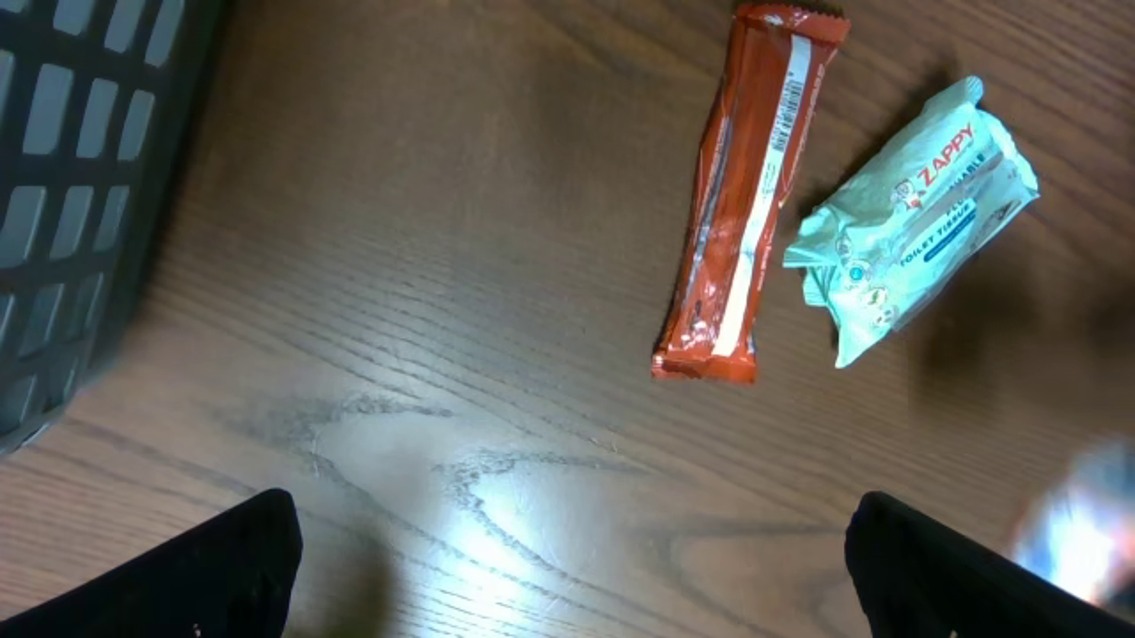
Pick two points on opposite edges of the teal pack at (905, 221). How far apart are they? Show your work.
Real span ≈ 6.1 cm
Edges: (859, 172), (953, 271)
Apparent span = sqrt((953 - 859)^2 + (271 - 172)^2) = 137 px
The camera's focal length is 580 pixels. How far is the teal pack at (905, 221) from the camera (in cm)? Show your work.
Distance = focal length * real span / apparent span = 580 * 6.1 / 137 = 25.8 cm
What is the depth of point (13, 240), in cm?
16.8
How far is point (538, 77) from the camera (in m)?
0.265
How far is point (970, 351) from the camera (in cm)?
30.7
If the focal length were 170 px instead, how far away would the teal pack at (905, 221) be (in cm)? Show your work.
Distance = focal length * real span / apparent span = 170 * 6.1 / 137 = 7.6 cm
